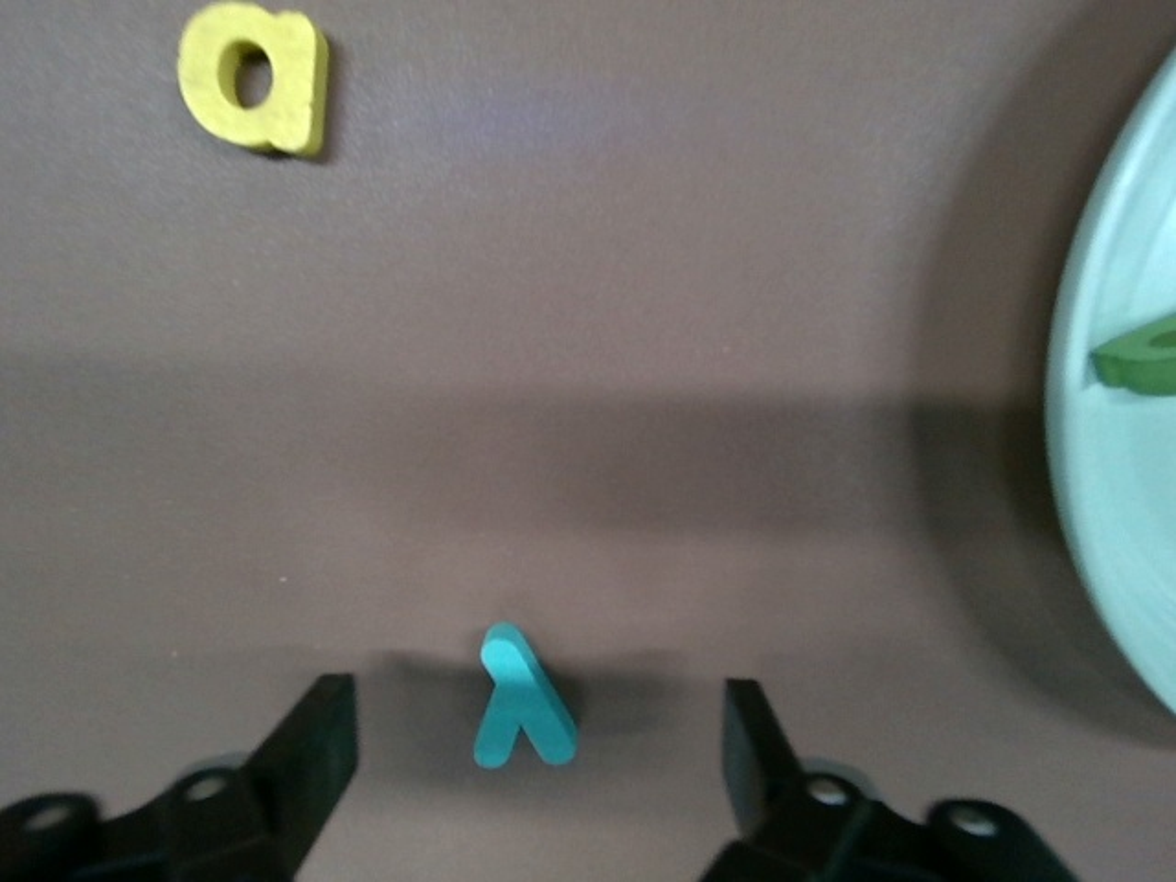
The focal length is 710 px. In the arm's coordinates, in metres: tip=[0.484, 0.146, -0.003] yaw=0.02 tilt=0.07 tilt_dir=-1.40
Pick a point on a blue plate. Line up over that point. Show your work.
Blue plate: pixel (1112, 436)
Where the gripper would land: (545, 702)
Error right in the picture ≈ 0.116 m
Error up in the picture ≈ 0.063 m
Picture right, in the arm's axes = (cos(yaw), sin(yaw)) = (cos(0.02), sin(0.02)) = (1.000, 0.020)
Picture up, in the arm's axes = (-sin(yaw), cos(yaw)) = (-0.020, 1.000)
Move = error right × picture right + error up × picture up = 0.116 × (1.000, 0.020) + 0.063 × (-0.020, 1.000) = (0.115, 0.065) m
Target = tip + move = (0.484, 0.146) + (0.115, 0.065) = (0.599, 0.211) m
Length of the move = √(0.115² + 0.065²) = 0.132 m
Lined up to begin with (within 0.02 m)? 0.132 ≥ 0.02, so no
